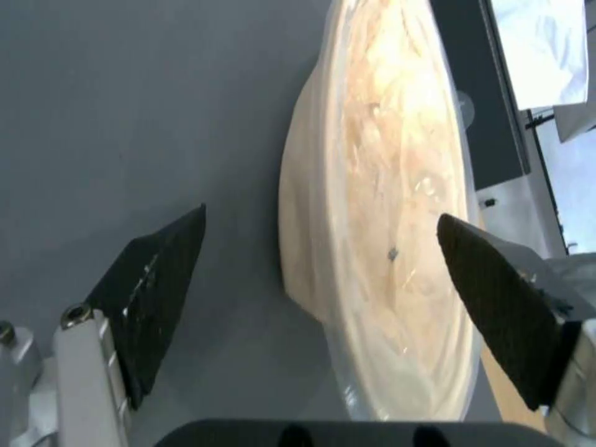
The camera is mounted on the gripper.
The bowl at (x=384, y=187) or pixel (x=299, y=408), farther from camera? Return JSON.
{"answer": "bowl at (x=384, y=187)"}
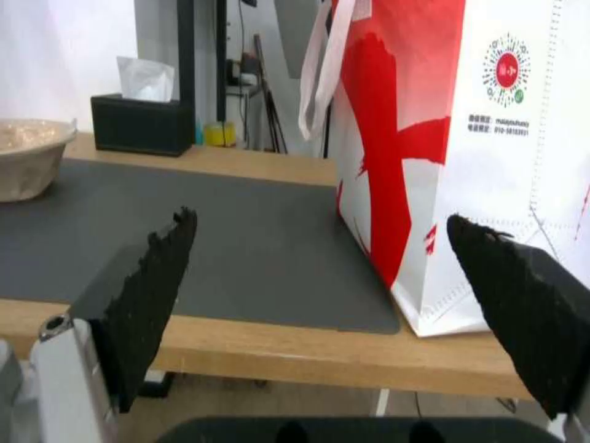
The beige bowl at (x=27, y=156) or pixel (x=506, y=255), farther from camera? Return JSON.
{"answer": "beige bowl at (x=27, y=156)"}
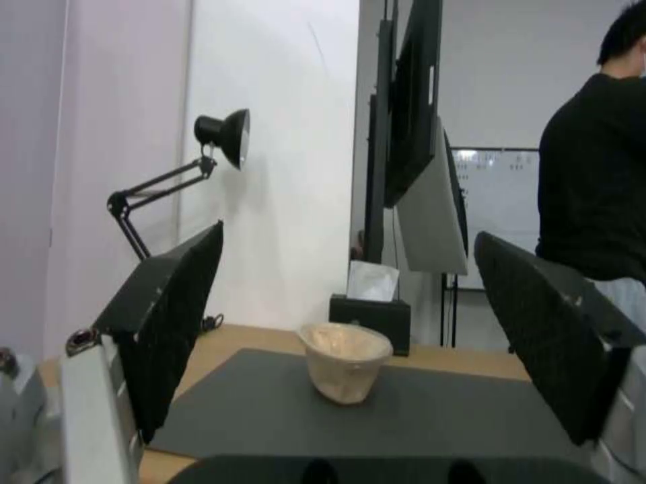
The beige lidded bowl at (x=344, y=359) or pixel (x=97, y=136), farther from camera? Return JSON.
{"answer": "pixel (x=97, y=136)"}
